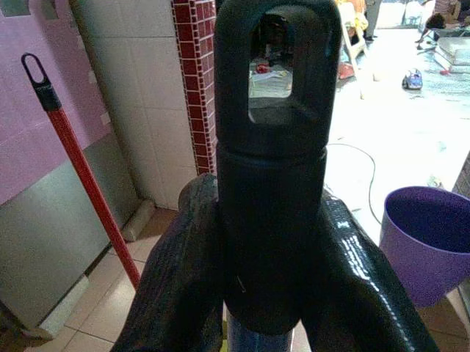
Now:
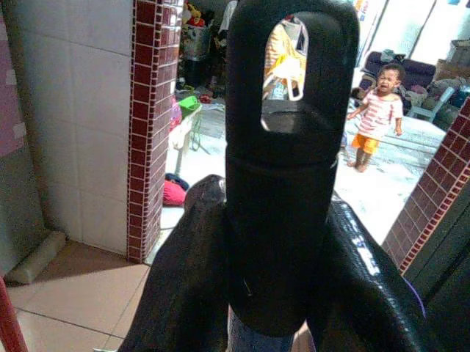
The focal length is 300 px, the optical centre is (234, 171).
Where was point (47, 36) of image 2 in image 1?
[111, 37]
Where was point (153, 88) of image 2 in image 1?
[198, 60]
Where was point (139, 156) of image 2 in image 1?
[198, 124]
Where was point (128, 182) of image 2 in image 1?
[193, 149]
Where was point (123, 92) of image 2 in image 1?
[175, 70]
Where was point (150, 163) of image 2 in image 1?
[208, 129]
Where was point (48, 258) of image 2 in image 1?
[144, 221]
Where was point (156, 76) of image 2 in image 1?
[199, 49]
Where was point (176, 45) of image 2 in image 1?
[212, 17]
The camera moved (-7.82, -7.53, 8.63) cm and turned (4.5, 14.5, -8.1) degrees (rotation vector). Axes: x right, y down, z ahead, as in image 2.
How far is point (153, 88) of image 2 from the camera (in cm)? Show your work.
Match in image 1: (198, 60)
Lens distortion: small
Without the rotation = (198, 60) rotated by (-4.5, -14.5, 8.1) degrees = (135, 71)
Shift in x = 135 - 153 = -18 px
Pixels from centre = 135 - 234 = -99 px
Depth = (focal length * move right - pixels from centre * move ahead) / shift = (300 * (-7.82) - (-99) * 8.63) / (-18) = (-2346 - (-854.37)) / (-18) = -1491.63 / (-18) = 82.9 cm
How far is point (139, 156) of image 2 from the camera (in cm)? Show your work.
Match in image 1: (198, 124)
Lens distortion: small
Without the rotation = (198, 124) rotated by (-4.5, -14.5, 8.1) degrees = (124, 135)
Shift in y = 135 - 156 = -21 px
Pixels from centre = 135 - 171 = -36 px
Depth = (focal length * move down - pixels from centre * move ahead) / shift = (300 * (-7.53) - (-36) * 8.63) / (-21) = (-2259 - (-310.68)) / (-21) = -1948.32 / (-21) = 92.8 cm
